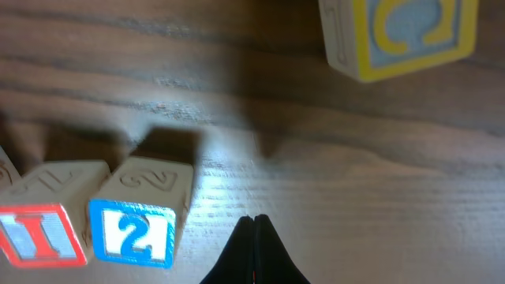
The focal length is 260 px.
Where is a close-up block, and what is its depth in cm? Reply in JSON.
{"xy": [44, 220], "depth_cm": 8.7}
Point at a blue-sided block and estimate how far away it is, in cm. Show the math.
Location: (134, 227)
Edge pixels: (92, 228), (175, 238)
Size in the image = sqrt((175 - 92)^2 + (238 - 228)^2) = 84 px
Actual size: about 2.9 cm
Depth = focal length * actual size / size in the image = 260 * 2.9 / 84 = 9.0 cm
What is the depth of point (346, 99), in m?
0.10
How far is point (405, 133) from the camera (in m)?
0.11
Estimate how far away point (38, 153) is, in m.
0.11
